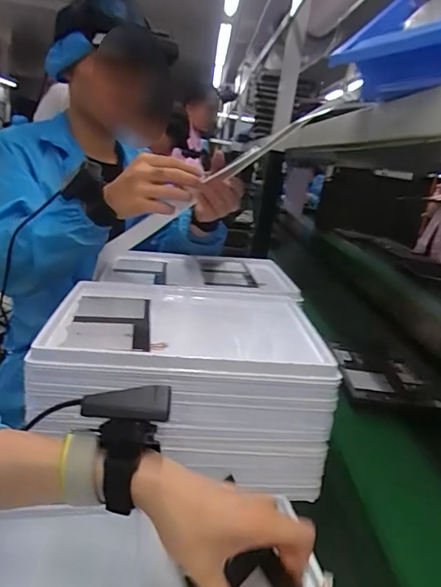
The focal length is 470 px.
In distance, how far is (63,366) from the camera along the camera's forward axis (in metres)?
0.472

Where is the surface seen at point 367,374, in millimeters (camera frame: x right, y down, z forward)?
(264, 147, 845)

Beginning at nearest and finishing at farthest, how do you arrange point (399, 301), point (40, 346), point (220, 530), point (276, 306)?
point (220, 530), point (40, 346), point (276, 306), point (399, 301)

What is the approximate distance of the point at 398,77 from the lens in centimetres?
60.2

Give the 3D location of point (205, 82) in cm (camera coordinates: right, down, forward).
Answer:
(-7.2, -102.6, 228.4)

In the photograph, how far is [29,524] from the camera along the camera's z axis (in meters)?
0.465

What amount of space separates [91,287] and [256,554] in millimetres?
429

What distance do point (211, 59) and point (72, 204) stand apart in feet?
5.283

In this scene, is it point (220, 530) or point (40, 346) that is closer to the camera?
point (220, 530)

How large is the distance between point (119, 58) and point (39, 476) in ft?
2.413

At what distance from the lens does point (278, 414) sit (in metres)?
0.501

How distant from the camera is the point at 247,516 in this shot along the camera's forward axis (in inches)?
14.44

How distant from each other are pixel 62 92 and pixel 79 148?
3.045ft

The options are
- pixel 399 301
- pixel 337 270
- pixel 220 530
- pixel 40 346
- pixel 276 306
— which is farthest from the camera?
pixel 337 270

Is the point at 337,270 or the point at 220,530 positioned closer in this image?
the point at 220,530

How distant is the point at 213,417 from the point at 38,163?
1.990 feet

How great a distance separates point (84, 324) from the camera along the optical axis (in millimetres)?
547

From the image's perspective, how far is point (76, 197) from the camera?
70.4cm

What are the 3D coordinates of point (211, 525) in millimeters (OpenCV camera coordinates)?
(-7, 178, 360)

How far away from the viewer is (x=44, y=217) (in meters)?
0.712

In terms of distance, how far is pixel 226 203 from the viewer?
757 mm

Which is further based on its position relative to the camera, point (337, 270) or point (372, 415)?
point (337, 270)

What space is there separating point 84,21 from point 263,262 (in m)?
0.546
